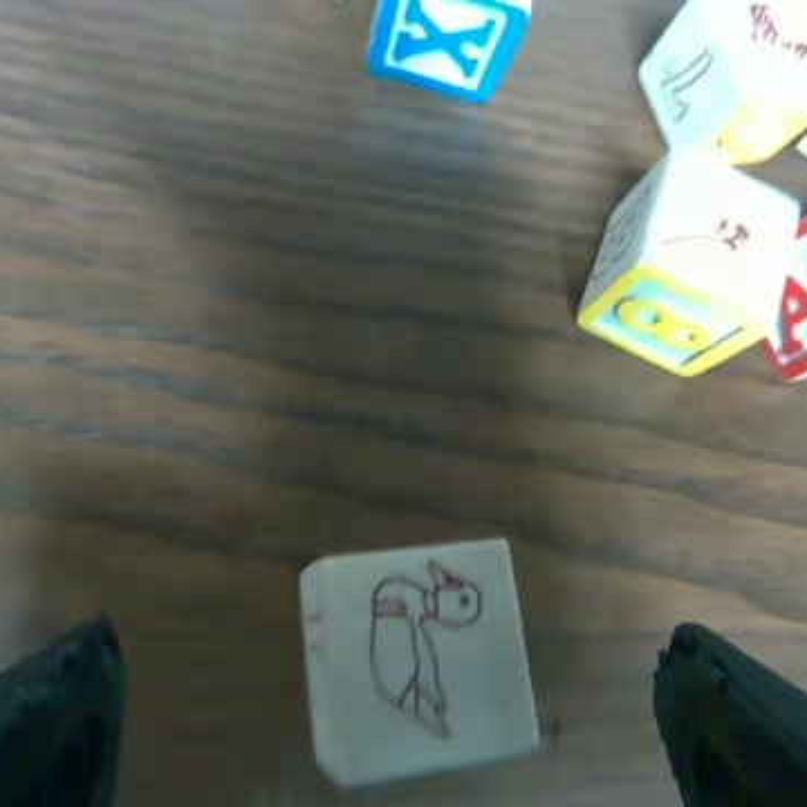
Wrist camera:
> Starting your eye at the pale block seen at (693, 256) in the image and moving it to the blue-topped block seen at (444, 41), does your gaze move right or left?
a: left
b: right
a
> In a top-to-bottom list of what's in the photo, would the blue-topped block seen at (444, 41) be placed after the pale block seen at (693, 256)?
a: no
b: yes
a
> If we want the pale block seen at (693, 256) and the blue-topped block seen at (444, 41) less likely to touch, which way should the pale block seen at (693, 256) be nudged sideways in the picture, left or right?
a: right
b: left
a
